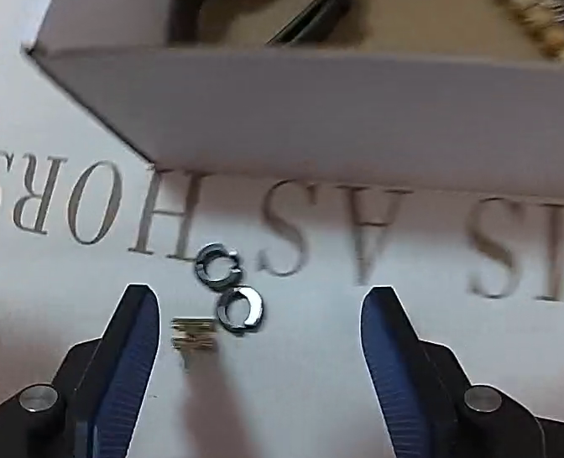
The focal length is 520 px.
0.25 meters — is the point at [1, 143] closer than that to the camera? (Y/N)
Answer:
Y
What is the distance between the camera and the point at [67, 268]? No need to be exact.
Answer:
Approximately 0.16 meters.
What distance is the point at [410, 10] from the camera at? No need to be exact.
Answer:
Close to 0.16 meters.
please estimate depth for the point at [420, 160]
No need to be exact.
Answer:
About 0.12 meters.
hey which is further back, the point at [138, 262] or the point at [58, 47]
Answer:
The point at [138, 262].
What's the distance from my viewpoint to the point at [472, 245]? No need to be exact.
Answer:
About 0.14 meters.
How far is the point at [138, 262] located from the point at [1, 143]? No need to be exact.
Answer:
I get 0.08 meters.
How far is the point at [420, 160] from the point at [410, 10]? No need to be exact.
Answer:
0.06 meters or so.
